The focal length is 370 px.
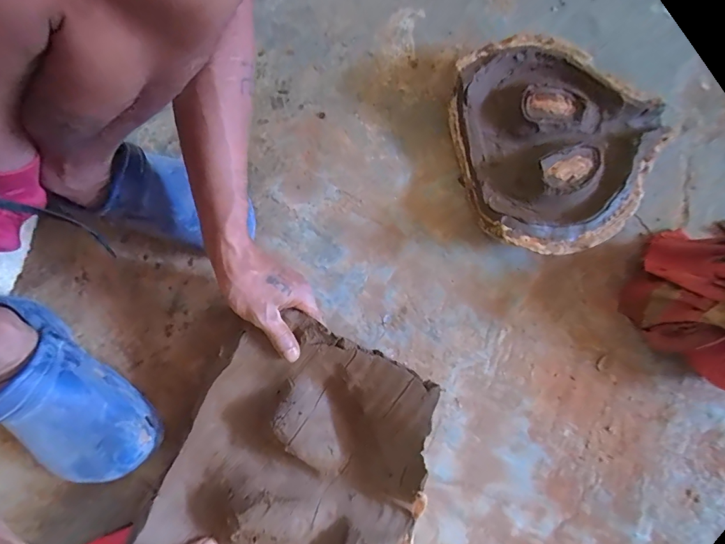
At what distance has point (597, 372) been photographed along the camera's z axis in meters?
0.471

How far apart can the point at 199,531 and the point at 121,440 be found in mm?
125

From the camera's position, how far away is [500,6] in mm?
547

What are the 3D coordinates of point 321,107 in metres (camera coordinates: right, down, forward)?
(-0.057, -0.229, 0.523)

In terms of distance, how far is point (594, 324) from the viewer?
0.482 m

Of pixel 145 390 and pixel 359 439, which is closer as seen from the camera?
pixel 359 439

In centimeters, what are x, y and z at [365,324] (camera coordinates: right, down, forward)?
(0.4, 6.6, 47.4)

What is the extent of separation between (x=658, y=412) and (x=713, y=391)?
7.0 centimetres

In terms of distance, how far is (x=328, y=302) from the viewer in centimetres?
47.8

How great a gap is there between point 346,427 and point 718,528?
1.480 feet

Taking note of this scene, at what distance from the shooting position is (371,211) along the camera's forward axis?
49.6 centimetres

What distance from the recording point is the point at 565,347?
1.558 feet

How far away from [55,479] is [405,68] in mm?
688

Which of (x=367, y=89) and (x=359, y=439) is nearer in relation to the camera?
(x=359, y=439)

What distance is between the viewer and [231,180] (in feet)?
1.140

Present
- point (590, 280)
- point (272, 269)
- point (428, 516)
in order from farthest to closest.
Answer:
1. point (590, 280)
2. point (428, 516)
3. point (272, 269)

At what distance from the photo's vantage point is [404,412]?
0.387 metres

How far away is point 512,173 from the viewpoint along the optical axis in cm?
49.0

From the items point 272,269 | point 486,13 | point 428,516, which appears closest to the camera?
point 272,269

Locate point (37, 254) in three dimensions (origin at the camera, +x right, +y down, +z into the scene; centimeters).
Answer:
(-41.5, -2.2, 47.9)

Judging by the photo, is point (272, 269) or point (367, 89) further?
point (367, 89)

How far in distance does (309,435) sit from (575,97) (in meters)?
0.520

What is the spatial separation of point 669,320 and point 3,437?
2.601 ft
